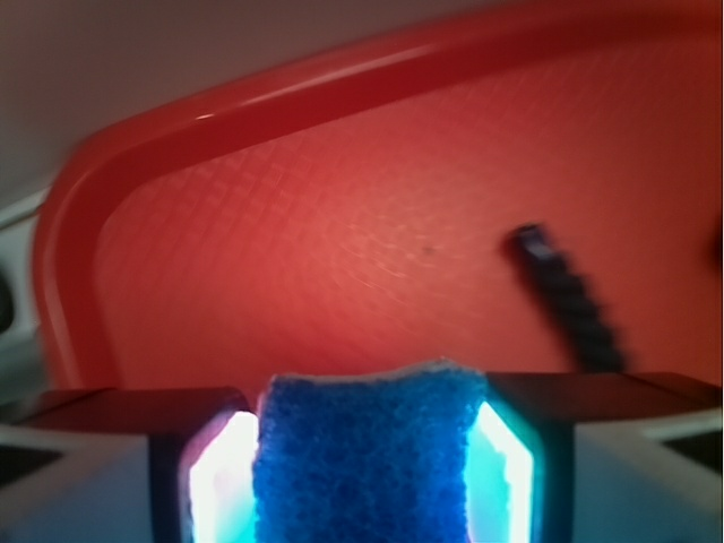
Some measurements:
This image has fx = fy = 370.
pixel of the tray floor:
<339, 238>
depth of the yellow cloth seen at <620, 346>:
no yellow cloth in view
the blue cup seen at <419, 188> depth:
not in frame
